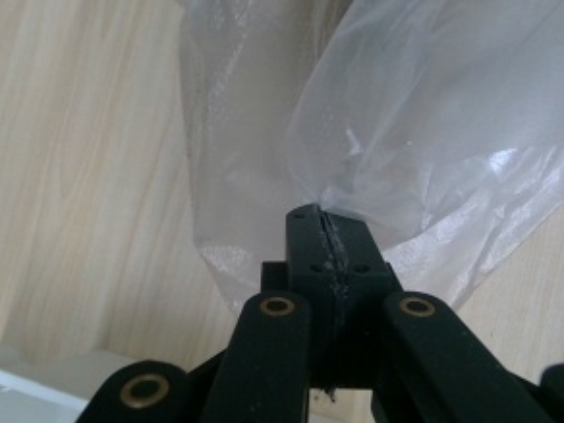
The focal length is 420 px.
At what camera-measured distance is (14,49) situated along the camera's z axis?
0.267m

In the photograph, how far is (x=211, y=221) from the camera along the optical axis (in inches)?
8.92

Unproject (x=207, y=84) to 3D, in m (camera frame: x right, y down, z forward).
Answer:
(-0.039, -0.067, 0.222)

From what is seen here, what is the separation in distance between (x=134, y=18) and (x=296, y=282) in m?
0.235

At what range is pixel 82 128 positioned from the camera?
0.833ft

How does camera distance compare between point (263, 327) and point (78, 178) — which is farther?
point (78, 178)

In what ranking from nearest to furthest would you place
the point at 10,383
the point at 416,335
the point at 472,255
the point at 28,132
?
the point at 416,335, the point at 10,383, the point at 472,255, the point at 28,132

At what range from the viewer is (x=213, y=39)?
0.734 ft

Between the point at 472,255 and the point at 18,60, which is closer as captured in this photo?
the point at 472,255

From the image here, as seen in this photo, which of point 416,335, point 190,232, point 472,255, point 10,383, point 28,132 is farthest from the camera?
point 28,132

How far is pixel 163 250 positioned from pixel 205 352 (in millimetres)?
62

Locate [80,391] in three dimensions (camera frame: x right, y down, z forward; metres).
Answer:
(-0.078, 0.070, 0.162)

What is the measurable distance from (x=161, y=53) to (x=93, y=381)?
18.2 centimetres

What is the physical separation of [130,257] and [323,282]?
0.187 m

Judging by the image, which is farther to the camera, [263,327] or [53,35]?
[53,35]

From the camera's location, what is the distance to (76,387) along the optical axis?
16.6cm

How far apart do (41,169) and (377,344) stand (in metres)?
0.247

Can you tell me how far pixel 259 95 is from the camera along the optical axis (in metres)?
0.220

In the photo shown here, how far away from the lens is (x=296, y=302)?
0.244ft

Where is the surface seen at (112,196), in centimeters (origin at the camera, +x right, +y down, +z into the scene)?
(-9.9, -0.9, 24.7)

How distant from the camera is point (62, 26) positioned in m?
0.262

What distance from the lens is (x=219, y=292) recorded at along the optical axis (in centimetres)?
23.2

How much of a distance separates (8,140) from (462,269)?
0.272 metres
